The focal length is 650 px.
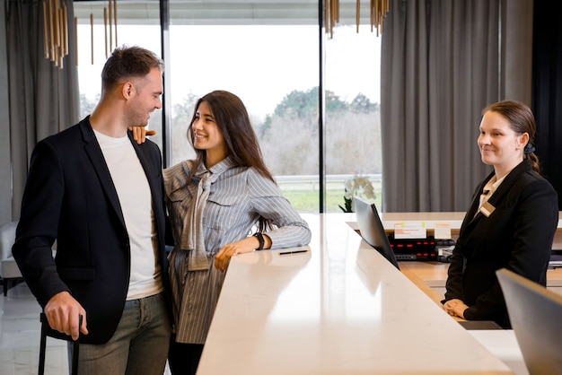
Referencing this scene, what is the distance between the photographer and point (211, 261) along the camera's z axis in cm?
206

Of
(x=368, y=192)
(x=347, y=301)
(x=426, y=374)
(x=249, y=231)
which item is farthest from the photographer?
(x=368, y=192)

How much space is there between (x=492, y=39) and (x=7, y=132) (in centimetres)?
495

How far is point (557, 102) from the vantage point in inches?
220

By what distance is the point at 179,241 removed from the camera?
2146 mm

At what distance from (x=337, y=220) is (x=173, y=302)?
141cm

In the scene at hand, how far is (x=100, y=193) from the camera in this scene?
6.13ft

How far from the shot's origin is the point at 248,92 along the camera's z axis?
6953 millimetres

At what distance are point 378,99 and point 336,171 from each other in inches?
34.5

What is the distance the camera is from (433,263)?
11.7ft

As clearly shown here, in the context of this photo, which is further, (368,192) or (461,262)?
(368,192)

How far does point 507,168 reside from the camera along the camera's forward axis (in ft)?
7.65

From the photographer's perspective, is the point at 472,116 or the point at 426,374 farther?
the point at 472,116

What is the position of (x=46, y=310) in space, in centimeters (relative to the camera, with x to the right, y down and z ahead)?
(-59, 31, 165)

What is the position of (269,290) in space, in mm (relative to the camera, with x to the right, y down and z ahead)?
(-28, 255, 1621)

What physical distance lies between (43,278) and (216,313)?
55 centimetres

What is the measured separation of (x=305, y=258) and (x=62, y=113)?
5380mm

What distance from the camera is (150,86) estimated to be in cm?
198

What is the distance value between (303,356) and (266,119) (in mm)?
5936

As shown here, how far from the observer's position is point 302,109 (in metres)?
6.93

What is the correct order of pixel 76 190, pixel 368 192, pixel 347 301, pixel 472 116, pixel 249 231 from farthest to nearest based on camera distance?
pixel 472 116, pixel 368 192, pixel 249 231, pixel 76 190, pixel 347 301

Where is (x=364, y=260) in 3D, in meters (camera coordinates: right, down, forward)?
(0.26, 0.23, 2.05)

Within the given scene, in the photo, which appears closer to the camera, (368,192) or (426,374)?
(426,374)
